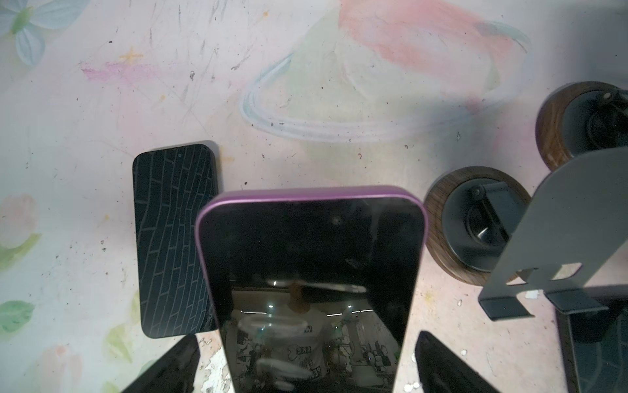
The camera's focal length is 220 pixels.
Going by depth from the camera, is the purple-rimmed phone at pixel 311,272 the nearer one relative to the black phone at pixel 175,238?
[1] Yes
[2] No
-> 1
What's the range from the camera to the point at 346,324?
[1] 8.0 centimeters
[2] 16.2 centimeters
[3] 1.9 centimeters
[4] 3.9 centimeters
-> 1
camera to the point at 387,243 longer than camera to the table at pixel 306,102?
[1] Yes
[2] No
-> 2
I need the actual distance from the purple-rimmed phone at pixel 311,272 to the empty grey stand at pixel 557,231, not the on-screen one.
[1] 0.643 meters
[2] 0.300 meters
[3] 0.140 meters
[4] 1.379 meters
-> 3
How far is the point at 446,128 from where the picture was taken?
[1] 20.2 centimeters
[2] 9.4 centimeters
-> 1
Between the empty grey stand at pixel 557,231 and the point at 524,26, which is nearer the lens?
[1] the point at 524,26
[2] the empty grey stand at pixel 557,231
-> 2
